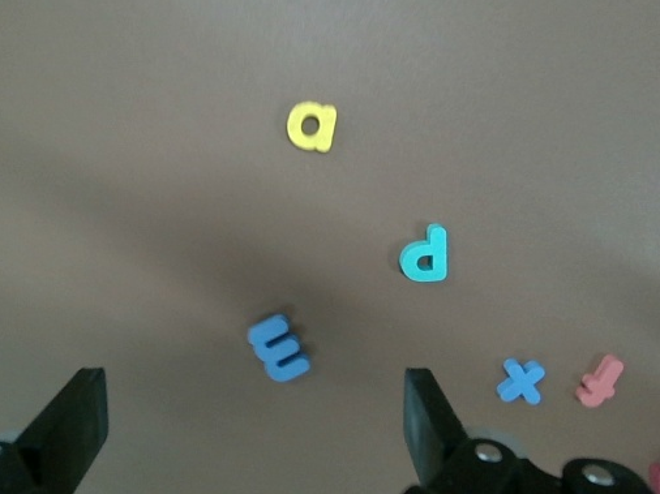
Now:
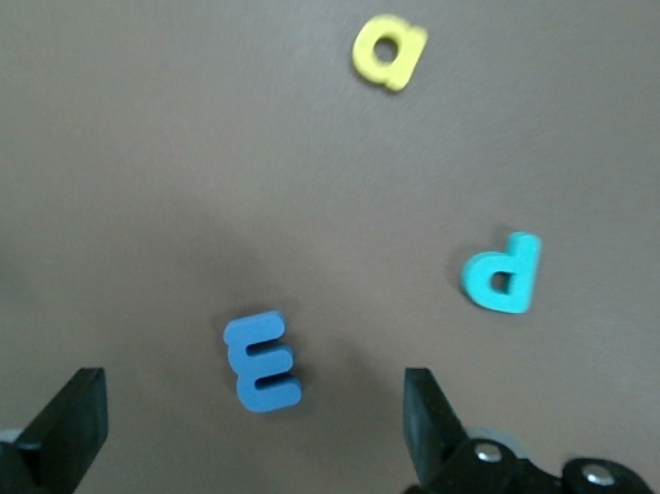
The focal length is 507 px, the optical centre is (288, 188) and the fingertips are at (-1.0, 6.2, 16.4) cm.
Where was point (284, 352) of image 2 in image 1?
[291, 340]
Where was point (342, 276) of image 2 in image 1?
[318, 281]
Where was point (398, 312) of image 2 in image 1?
[361, 295]
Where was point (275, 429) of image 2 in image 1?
[297, 388]
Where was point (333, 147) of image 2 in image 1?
[289, 198]
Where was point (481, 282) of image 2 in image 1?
[413, 265]
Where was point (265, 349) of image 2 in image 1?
[278, 342]
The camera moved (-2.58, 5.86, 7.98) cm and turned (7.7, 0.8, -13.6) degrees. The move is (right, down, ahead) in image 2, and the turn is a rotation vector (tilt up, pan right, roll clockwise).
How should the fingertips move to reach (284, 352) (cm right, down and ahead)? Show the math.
Match in image 1: (291, 340)
Lens distortion: small
With the camera's turn undone = (291, 340) rotated by (-7.7, -0.8, 13.6) degrees = (238, 413)
Shift in y = 413 - 352 = 61 px
Pixels from centre = 413 - 188 = 225 px
Depth = (focal length × move down - pixels from centre × move ahead) / shift = (507 × 5.86 - 225 × 7.98) / 61 = (2971.02 - 1795.5) / 61 = 1175.52 / 61 = 19.3 cm
Right of the camera = (x - centre x) × depth / focal length = (284 - 288) × 19.3 / 507 = -0.2 cm
Down from the camera = (y - centre y) × depth / focal length = (352 - 188) × 19.3 / 507 = 6.2 cm
Offset = (right, down, depth) - fingertips = (-0.2, 6.2, 19.3) - (-1.0, 6.2, 16.4) = (0.8, 0.0, 2.9) cm
Is that point where the fingertips would close? no
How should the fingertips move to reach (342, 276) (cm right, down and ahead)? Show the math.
Match in image 1: (318, 281)
Lens distortion: small
With the camera's turn undone = (318, 281) rotated by (-7.7, -0.8, 13.6) degrees = (280, 357)
Shift in y = 357 - 276 = 81 px
Pixels from centre = 357 - 188 = 169 px
Depth = (focal length × move down - pixels from centre × move ahead) / shift = (507 × 5.86 - 169 × 7.98) / 81 = (2971.02 - 1348.62) / 81 = 1622.4 / 81 = 20.0 cm
Right of the camera = (x - centre x) × depth / focal length = (342 - 288) × 20.0 / 507 = 2.1 cm
Down from the camera = (y - centre y) × depth / focal length = (276 - 188) × 20.0 / 507 = 3.5 cm
Offset = (right, down, depth) - fingertips = (2.1, 3.5, 20.0) - (-1.0, 6.2, 16.4) = (3.1, -2.7, 3.6) cm
Is that point where the fingertips would close? no
